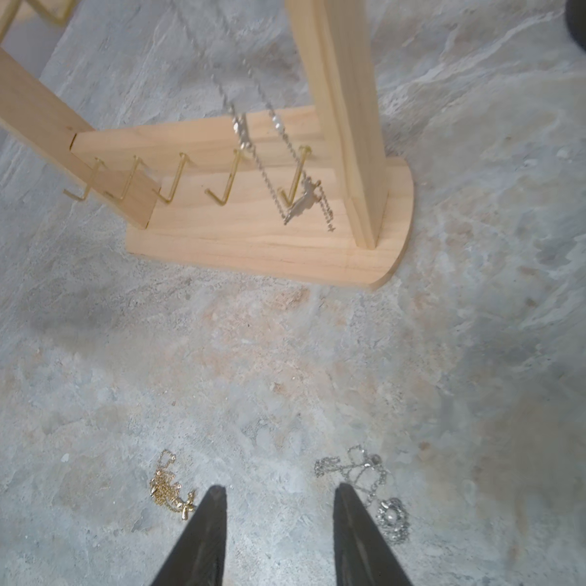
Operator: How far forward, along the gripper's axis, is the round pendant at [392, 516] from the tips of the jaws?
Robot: 5.3 cm
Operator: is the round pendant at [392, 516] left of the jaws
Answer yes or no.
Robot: No
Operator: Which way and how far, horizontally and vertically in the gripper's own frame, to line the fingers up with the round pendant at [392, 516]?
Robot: Right by 6.2 cm / down by 8.8 cm
